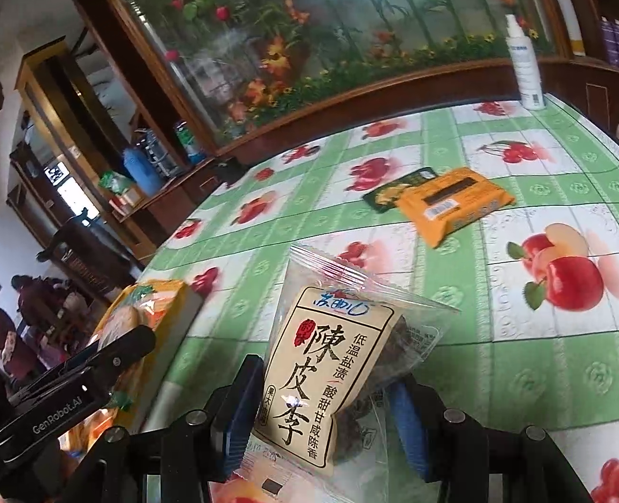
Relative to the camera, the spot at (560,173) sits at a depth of 214 millimetres.
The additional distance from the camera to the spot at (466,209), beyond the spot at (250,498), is 84 millimetres.
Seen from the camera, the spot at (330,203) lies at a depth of 367 millimetres.
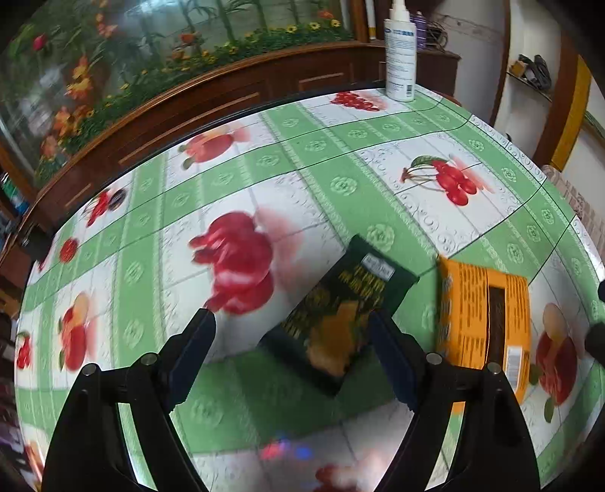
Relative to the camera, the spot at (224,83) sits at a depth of 718 millimetres.
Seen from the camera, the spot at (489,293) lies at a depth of 97 millimetres.
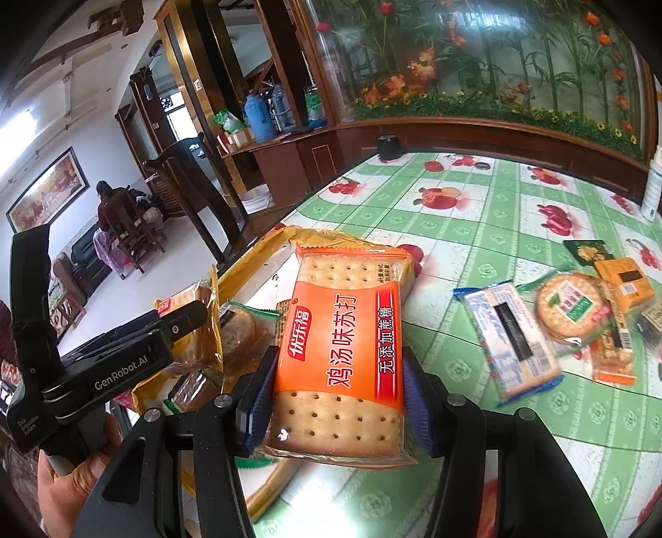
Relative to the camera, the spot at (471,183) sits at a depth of 389 millimetres.
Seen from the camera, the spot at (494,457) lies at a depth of 124 millimetres.
